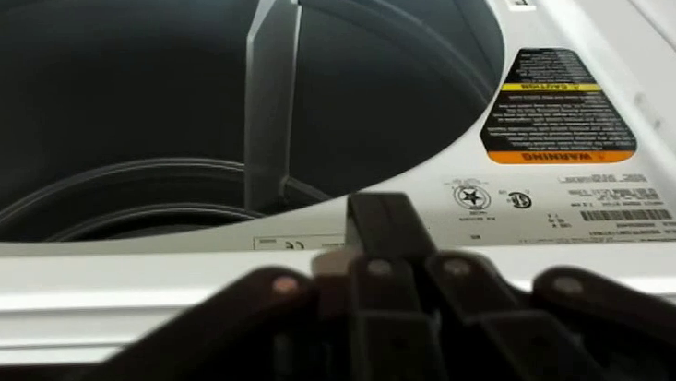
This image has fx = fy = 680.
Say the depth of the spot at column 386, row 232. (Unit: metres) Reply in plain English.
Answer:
The camera sees the spot at column 386, row 232 at a depth of 0.148 metres.
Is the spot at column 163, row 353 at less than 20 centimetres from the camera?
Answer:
yes
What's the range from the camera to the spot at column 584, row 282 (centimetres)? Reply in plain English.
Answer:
Relative to the camera, the spot at column 584, row 282 sits at a depth of 12.6 centimetres.
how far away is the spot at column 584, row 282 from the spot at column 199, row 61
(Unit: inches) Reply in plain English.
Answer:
Going straight from the spot at column 199, row 61 to the spot at column 584, row 282 covers 31.7 inches.
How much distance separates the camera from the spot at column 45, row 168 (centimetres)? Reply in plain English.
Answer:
The estimated depth of the spot at column 45, row 168 from the camera is 94.9 centimetres.
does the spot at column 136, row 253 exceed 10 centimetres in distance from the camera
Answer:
yes
